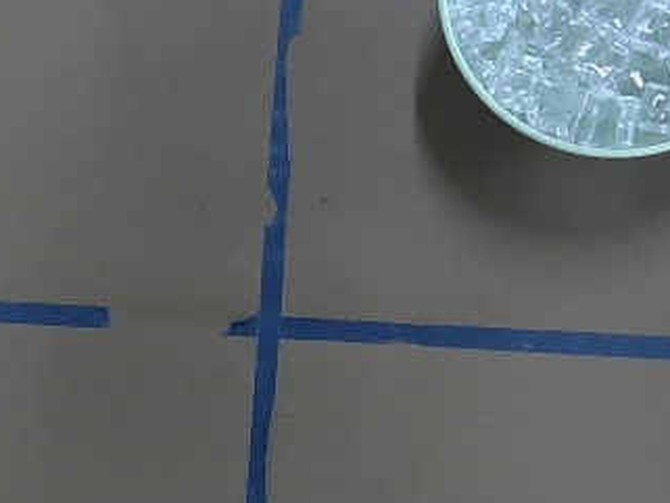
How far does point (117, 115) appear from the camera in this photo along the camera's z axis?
442mm

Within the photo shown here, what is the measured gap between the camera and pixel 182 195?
437 mm

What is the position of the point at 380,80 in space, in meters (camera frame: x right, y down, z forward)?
(0.021, -0.077, 0.434)

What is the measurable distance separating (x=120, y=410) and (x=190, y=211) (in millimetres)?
94

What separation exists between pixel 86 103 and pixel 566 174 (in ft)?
0.719

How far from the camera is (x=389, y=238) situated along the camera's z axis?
0.427 metres

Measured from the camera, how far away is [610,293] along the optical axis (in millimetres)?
417

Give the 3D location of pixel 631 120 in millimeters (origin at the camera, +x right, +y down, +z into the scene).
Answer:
(119, -53, 387)

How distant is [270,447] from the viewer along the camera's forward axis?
42.3 cm

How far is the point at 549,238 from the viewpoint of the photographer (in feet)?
1.381

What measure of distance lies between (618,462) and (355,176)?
0.168m

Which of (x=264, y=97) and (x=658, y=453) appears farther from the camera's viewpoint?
(x=264, y=97)

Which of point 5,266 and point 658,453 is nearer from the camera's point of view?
point 658,453

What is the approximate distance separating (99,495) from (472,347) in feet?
0.582

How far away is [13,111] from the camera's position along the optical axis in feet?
1.465

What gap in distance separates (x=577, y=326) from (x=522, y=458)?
6.1 cm

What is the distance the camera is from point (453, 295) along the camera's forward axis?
422 mm

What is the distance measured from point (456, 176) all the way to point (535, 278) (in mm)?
57

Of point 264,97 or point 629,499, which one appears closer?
point 629,499

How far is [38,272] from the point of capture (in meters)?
0.439

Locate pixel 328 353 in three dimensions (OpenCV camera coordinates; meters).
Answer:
(-0.003, 0.045, 0.425)
